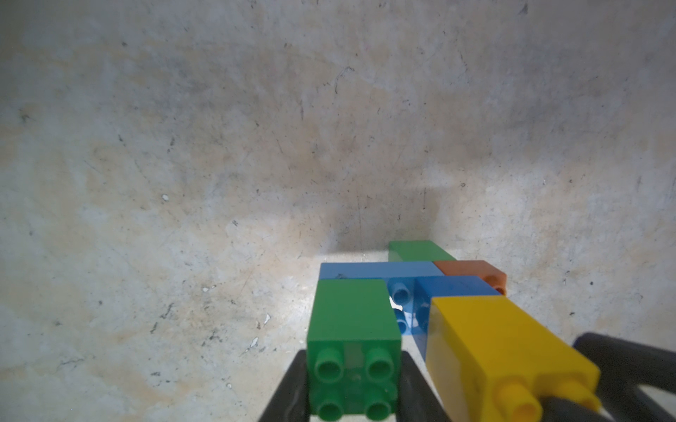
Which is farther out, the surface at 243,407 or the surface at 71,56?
My answer is the surface at 243,407.

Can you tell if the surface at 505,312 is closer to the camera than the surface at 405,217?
yes

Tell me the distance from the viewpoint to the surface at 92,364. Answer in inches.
It's roughly 6.8 inches from the lens.

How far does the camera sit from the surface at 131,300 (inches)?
I'd estimate 6.5 inches.

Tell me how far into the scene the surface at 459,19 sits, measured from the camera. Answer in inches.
About 5.6 inches.

